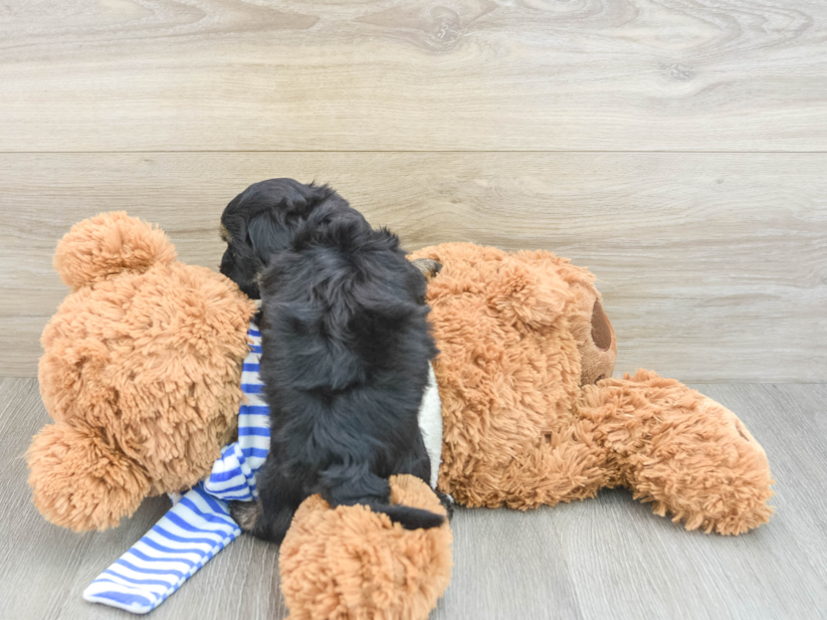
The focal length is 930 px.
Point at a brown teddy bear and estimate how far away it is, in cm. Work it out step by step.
Pixel: (489, 399)
Edges: (42, 384), (761, 454)
Span in the image = √((761 − 42)² + (454 − 384)²) = 722 px
Physical span ≈ 54.0 cm
Distance = focal length × physical span ÷ span in the image = 930 × 54.0 ÷ 722 = 69.6 cm
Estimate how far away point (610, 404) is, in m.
0.737
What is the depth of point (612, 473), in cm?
73.9
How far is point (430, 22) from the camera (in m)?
0.809
